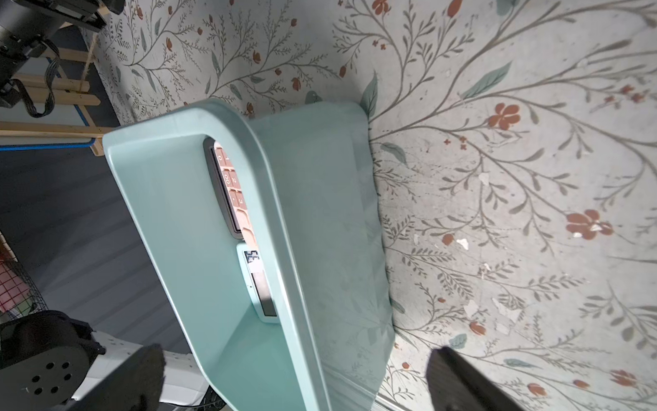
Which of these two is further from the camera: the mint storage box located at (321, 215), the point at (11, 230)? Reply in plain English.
Of the two, the mint storage box located at (321, 215) and the point at (11, 230), the farther is the point at (11, 230).
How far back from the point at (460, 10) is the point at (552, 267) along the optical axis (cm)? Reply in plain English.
Taking the point at (460, 10) as the reference, the point at (552, 267) is farther away by 2.9 centimetres.
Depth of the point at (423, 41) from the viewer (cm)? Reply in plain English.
In this image, the depth of the point at (423, 41) is roughly 19.3 centimetres.
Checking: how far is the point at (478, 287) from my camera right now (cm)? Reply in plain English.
The point at (478, 287) is at a depth of 24.2 centimetres.
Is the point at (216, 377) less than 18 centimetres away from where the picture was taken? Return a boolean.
False
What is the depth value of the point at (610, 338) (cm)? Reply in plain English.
The distance from the camera to the point at (610, 338) is 20.3 centimetres.
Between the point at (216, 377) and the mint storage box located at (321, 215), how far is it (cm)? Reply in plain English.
The segment joining the mint storage box located at (321, 215) and the point at (216, 377) has a length of 27.6 centimetres.
